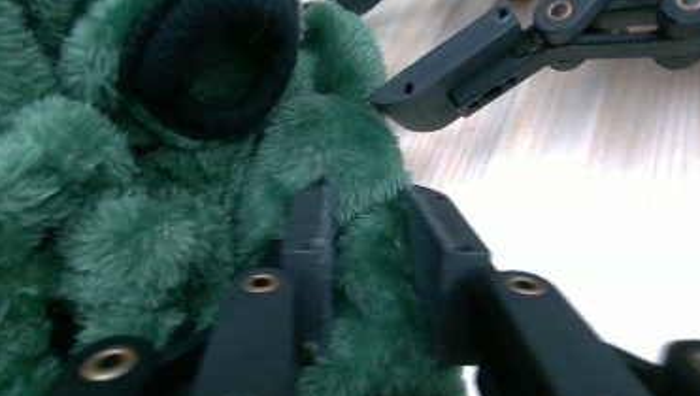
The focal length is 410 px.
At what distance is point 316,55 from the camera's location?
12.1cm

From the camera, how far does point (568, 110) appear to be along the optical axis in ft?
0.51

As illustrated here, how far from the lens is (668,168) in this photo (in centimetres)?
14.9

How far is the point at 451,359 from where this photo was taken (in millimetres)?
78

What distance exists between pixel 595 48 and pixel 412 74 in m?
0.05

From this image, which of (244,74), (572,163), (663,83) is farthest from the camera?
(663,83)

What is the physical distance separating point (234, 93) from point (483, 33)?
2.61 inches

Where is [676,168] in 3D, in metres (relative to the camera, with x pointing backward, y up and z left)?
(-0.150, 0.010, -0.116)

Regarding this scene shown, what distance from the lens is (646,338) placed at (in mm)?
124

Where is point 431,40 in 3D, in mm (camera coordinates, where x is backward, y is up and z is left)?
(-159, 61, -31)

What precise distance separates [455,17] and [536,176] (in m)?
0.07

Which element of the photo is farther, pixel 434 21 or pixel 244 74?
pixel 434 21

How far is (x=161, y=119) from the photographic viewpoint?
87 millimetres

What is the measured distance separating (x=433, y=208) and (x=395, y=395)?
3.8 centimetres

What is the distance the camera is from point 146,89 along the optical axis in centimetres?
8.1

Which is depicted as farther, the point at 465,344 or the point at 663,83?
the point at 663,83

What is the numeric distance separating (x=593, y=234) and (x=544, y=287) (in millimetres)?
80

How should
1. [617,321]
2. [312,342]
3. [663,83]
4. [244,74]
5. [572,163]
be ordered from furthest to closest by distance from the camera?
[663,83]
[572,163]
[617,321]
[244,74]
[312,342]

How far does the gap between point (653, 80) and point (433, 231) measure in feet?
0.47

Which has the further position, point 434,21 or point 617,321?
point 434,21

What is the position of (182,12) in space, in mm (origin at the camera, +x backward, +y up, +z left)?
(-76, 35, 32)

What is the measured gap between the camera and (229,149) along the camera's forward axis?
0.10 m

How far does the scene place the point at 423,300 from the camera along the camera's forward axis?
8.3cm
